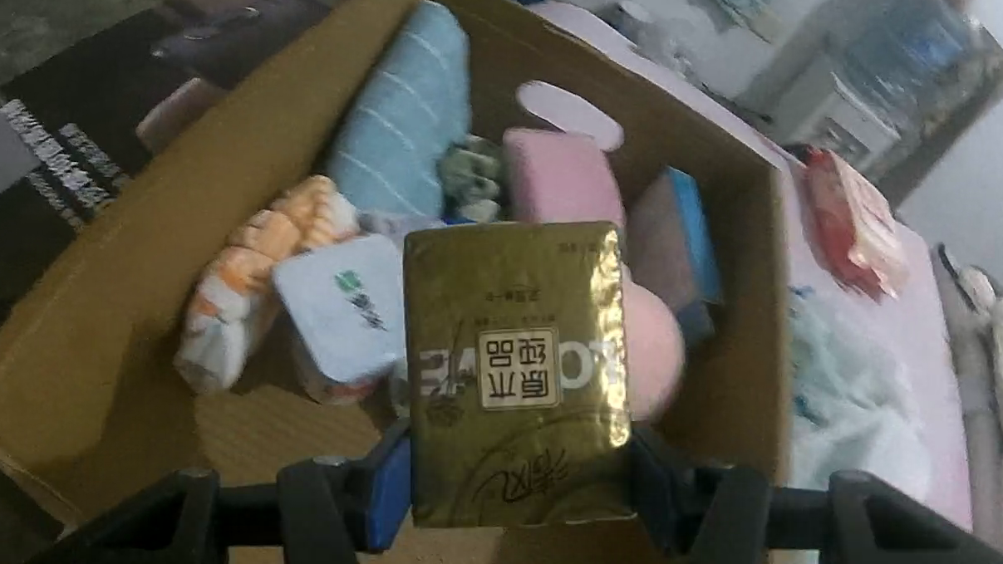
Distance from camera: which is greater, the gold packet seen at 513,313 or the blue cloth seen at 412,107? The blue cloth, by depth.
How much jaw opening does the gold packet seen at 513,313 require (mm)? 46 mm, roughly.
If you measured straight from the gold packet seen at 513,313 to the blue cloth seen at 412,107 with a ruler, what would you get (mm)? They're about 264 mm apart.
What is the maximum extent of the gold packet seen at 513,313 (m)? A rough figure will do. 0.06 m end to end.
